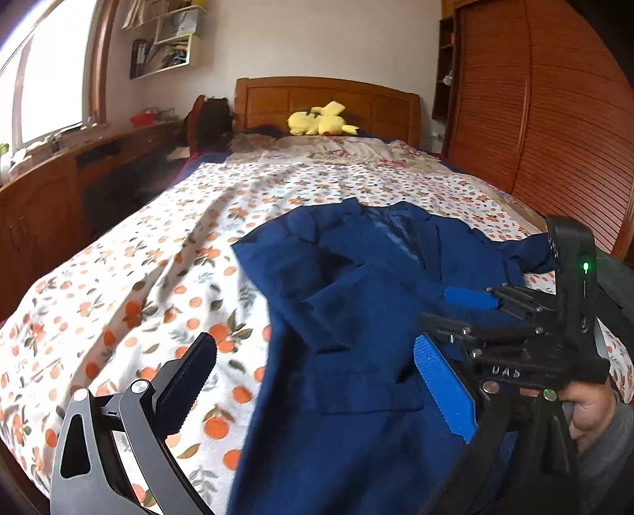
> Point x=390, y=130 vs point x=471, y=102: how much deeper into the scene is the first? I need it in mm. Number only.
572
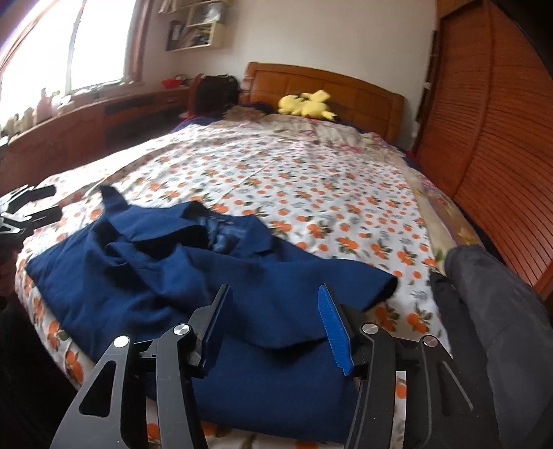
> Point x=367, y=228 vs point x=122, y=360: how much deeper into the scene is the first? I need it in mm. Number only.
416
